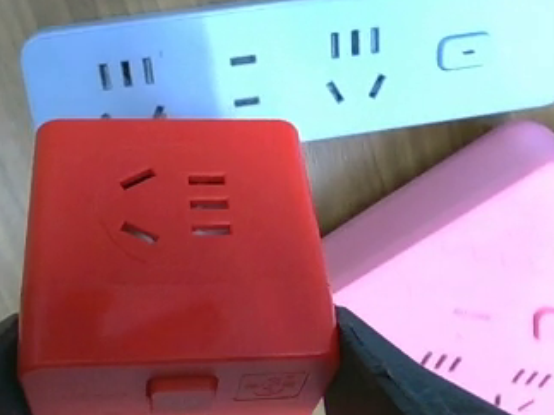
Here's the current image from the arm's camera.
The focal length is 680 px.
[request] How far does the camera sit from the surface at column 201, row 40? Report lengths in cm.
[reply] 20.0
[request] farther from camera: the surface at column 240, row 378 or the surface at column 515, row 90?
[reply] surface at column 515, row 90
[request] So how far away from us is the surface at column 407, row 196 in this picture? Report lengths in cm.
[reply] 24.1
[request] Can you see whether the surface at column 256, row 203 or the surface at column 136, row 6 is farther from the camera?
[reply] surface at column 136, row 6
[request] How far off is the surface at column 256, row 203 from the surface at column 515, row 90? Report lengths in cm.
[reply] 12.7
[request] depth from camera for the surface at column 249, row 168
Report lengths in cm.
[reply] 14.6
